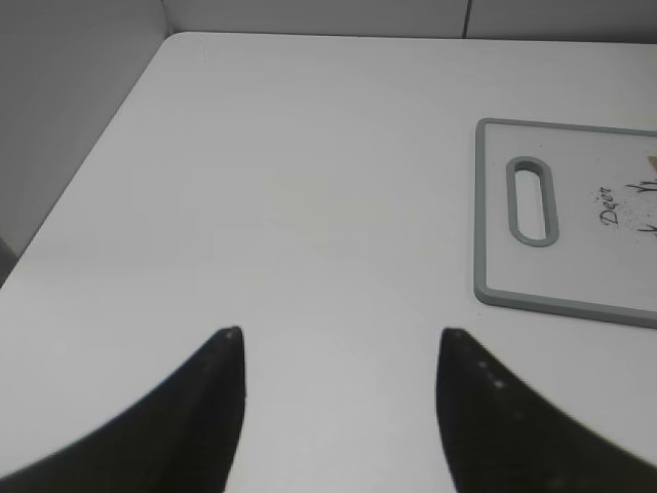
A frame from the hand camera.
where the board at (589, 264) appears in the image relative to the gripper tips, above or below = above
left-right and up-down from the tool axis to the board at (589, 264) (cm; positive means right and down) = [+20, +9]
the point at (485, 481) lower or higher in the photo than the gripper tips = lower
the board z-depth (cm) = 40
